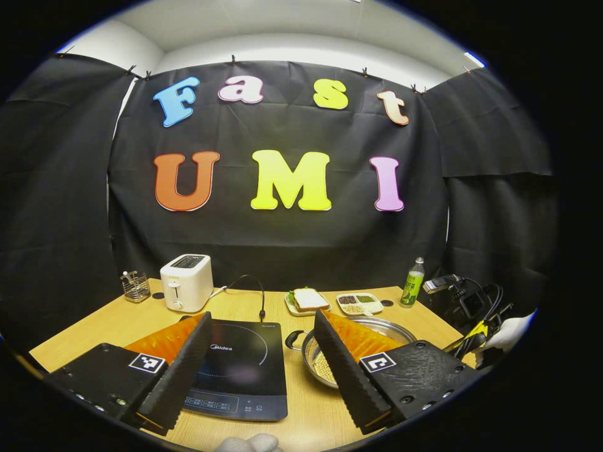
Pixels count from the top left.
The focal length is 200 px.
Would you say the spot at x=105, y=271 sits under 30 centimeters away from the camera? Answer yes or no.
No

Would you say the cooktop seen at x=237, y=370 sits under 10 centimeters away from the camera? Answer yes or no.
No

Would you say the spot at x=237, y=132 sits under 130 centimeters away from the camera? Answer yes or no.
Yes

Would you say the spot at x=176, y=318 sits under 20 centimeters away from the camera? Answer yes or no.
No

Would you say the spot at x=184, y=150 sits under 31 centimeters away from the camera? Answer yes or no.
No

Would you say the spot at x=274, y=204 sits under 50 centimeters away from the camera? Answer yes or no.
No

